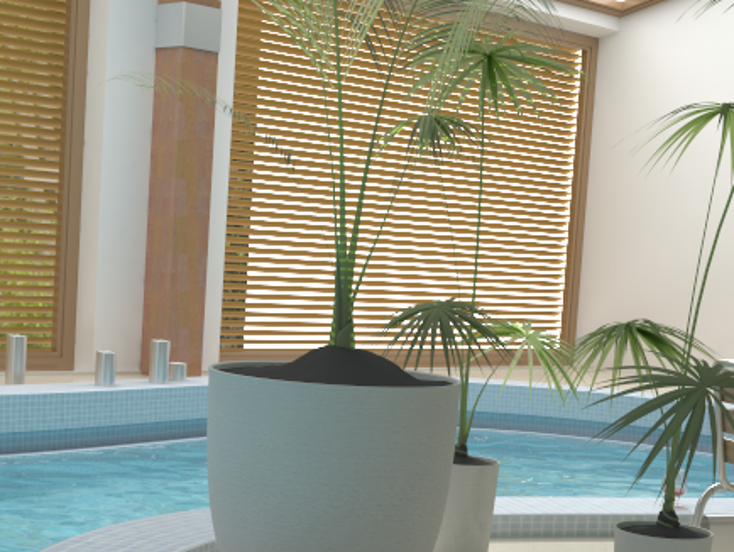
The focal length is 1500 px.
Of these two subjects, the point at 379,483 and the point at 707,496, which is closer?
the point at 379,483

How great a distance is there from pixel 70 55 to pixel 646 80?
553cm

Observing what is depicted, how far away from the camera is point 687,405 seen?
332 centimetres

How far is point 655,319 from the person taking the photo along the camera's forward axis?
13241 millimetres

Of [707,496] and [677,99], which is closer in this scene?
[707,496]

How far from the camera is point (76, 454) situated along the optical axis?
8215mm

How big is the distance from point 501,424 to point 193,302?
2332 mm

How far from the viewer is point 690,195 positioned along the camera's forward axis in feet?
42.7

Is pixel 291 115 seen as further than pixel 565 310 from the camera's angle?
No

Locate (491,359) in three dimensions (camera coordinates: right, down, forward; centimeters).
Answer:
(109, 74, 1311)

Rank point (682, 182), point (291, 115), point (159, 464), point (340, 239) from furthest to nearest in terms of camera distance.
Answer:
point (682, 182) > point (291, 115) > point (159, 464) > point (340, 239)

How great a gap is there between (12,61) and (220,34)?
1.37 metres

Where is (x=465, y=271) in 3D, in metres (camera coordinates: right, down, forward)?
(0.87, -0.03, 13.20)

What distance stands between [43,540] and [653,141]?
8.65m

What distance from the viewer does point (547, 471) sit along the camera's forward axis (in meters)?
8.68

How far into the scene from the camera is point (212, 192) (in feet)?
35.1

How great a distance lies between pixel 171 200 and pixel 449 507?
5.84 m

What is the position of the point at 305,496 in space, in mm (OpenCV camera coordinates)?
(-150, 536, 3622)

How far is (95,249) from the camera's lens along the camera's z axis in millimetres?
10091

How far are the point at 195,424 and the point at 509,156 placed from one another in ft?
17.3

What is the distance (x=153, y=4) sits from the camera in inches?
404

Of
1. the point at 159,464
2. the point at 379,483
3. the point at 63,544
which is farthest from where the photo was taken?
the point at 159,464

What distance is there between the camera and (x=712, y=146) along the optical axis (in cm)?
1288
